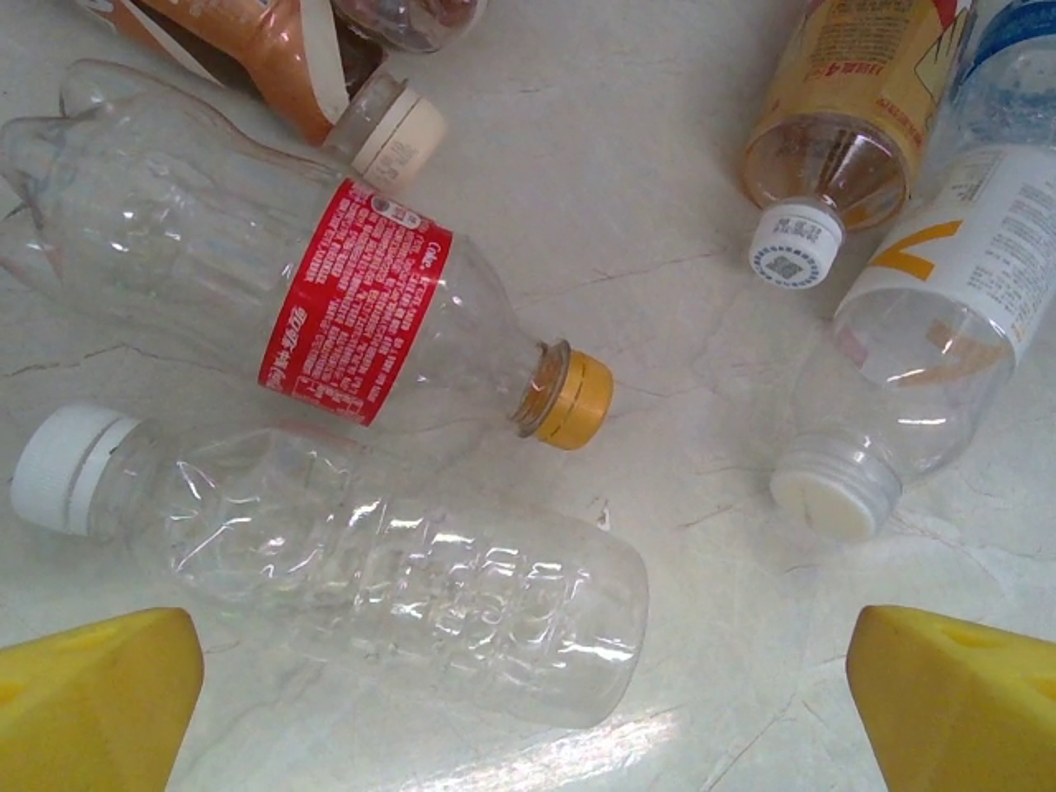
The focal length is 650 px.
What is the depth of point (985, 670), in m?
0.070
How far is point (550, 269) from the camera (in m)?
0.242
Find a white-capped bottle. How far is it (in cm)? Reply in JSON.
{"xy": [363, 570], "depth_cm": 15.5}
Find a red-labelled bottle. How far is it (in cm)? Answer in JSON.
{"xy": [345, 304], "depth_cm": 15.2}
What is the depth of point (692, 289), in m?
0.265
